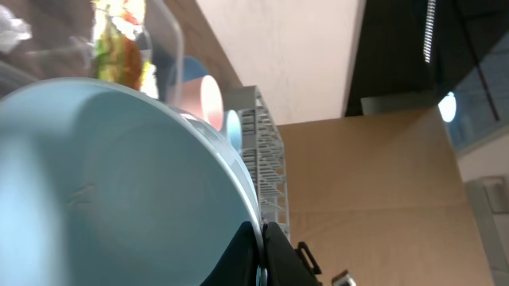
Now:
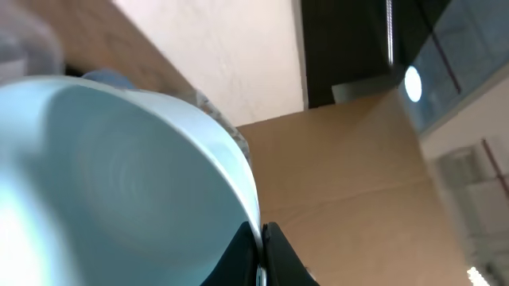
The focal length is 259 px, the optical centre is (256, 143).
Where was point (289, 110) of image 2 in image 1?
[325, 115]
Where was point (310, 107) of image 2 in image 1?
[346, 115]
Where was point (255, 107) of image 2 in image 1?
[294, 109]
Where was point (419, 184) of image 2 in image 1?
[453, 206]
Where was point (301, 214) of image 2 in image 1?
[326, 219]
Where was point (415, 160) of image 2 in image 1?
[451, 180]
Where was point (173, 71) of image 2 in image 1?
[228, 65]
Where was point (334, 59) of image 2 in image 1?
[383, 70]
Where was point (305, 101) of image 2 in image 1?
[343, 108]
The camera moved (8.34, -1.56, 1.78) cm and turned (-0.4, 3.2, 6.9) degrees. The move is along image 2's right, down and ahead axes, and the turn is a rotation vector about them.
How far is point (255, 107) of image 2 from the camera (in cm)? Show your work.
In image 1: (294, 109)
Lens distortion: small
Without the rotation = (294, 109) rotated by (0.4, -3.2, -6.9) degrees = (275, 104)
Shift in x = 275 - 255 = 20 px
Pixels from centre = 275 - 256 = 19 px
Depth = (focal length × move right - pixels from centre × move ahead) / shift = (259 × 8.34 - 19 × 1.78) / 20 = (2160.06 - 33.82) / 20 = 2126.24 / 20 = 106.3 cm
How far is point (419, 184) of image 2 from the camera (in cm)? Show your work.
In image 1: (453, 206)
Lens distortion: small
Without the rotation = (453, 206) rotated by (0.4, -3.2, -6.9) degrees = (437, 179)
Shift in x = 437 - 419 = 18 px
Pixels from centre = 437 - 256 = 181 px
Depth = (focal length × move right - pixels from centre × move ahead) / shift = (259 × 8.34 - 181 × 1.78) / 18 = (2160.06 - 322.18) / 18 = 1837.88 / 18 = 102.1 cm
